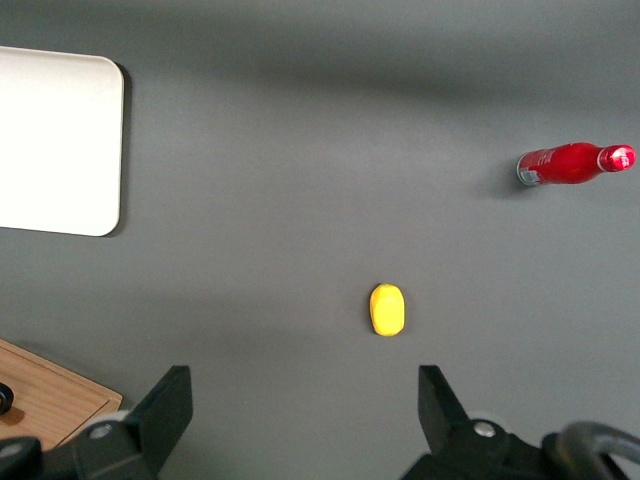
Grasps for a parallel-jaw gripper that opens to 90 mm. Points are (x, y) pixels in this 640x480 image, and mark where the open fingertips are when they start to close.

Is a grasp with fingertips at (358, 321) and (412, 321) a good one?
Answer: Yes

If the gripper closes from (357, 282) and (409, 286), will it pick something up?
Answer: No

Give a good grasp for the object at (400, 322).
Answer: [[362, 308], [407, 306]]

